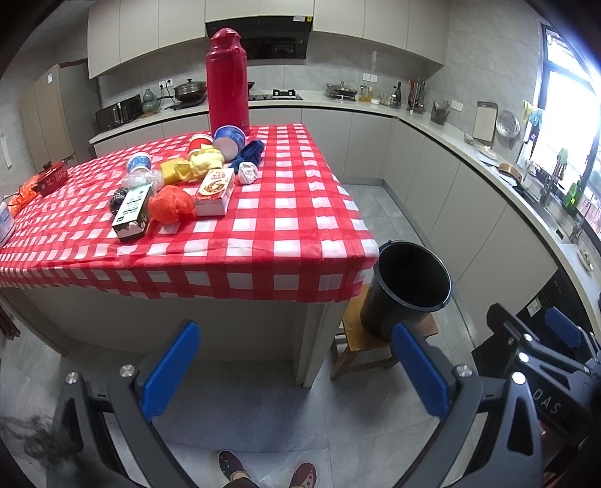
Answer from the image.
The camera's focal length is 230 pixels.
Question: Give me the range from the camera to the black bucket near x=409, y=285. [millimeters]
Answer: 683mm

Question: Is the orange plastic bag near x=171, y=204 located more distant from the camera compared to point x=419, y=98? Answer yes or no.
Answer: No

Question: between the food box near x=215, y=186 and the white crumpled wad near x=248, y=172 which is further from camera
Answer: The white crumpled wad

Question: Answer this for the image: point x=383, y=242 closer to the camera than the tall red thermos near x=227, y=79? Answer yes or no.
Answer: No

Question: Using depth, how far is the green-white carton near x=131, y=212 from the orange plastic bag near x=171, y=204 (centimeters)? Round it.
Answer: 9cm

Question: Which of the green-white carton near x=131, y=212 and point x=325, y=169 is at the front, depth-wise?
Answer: The green-white carton near x=131, y=212

